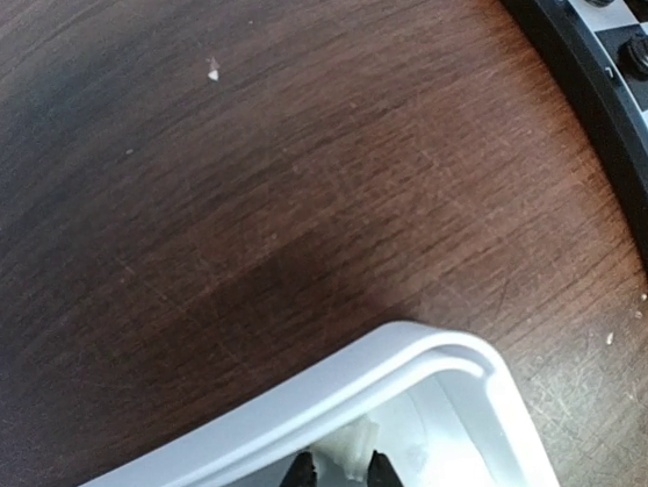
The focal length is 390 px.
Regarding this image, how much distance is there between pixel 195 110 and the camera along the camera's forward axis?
110 mm

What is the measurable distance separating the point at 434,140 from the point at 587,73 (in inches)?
2.25

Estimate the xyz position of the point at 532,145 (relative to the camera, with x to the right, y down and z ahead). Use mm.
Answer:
(65, -31, 108)

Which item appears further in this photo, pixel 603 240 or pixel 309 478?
pixel 603 240

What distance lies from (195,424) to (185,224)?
0.056 meters

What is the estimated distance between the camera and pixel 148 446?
0.097 metres

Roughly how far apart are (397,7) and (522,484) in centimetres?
15.1

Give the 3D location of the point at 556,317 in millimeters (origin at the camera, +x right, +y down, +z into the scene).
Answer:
(70, 22, 102)

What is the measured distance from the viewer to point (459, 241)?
0.343 ft

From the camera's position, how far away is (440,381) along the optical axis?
0.096 meters

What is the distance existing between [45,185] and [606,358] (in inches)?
7.56

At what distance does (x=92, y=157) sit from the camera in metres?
0.108

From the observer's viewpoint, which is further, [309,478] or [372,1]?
[372,1]

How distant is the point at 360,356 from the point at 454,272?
0.114ft

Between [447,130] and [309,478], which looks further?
[447,130]

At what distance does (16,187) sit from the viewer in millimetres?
107

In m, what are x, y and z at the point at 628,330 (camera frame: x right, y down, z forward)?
(0.102, 0.028, 0.101)

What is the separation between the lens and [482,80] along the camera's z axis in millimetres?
111

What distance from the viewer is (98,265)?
0.340 ft

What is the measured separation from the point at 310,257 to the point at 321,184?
0.066 ft

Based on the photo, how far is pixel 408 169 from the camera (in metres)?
0.107
